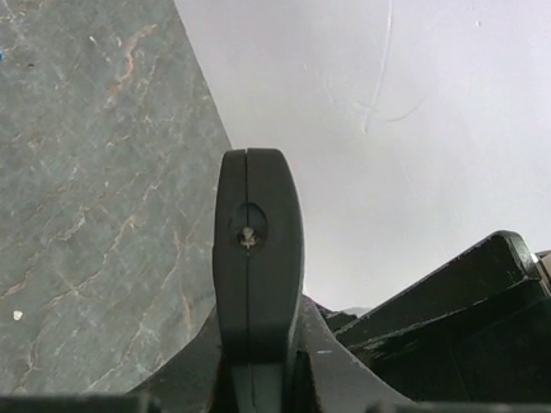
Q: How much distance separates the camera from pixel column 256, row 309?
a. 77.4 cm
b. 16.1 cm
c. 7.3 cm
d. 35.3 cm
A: c. 7.3 cm
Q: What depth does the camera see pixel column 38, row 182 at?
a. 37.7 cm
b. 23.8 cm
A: a. 37.7 cm
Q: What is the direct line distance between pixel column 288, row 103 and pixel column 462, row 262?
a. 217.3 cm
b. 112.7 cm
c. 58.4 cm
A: c. 58.4 cm
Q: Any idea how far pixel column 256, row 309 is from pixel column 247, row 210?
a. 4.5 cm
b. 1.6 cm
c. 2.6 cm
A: b. 1.6 cm
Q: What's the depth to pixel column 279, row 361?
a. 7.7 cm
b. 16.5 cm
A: a. 7.7 cm
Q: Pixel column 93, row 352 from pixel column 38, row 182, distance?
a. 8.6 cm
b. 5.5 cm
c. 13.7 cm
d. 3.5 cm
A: c. 13.7 cm
